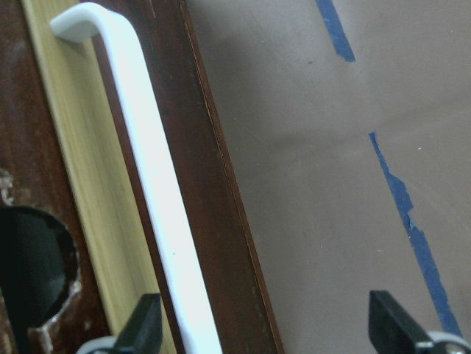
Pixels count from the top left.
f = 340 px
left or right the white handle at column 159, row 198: left
